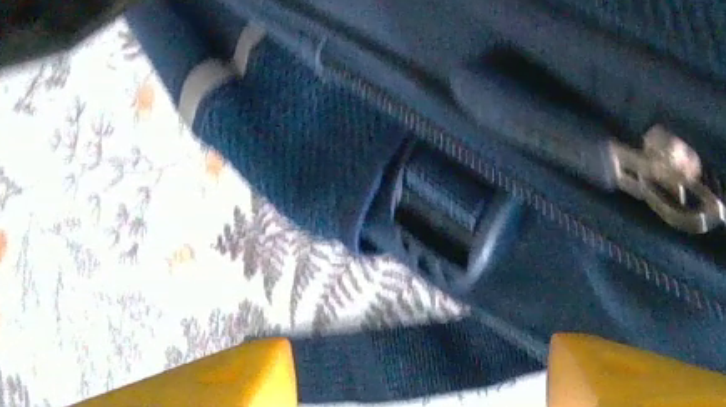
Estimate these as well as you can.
[request] From the tips of the fingers, how far forward along the approach axis is the dark strap near <409, 367>? (Unit: millimetres)
[reply] 89
[request] Estimate the left/right move needed to align the gripper with the dark strap near <409, 367>. (Unit: millimetres) Use signs: + is right.
[reply] -2
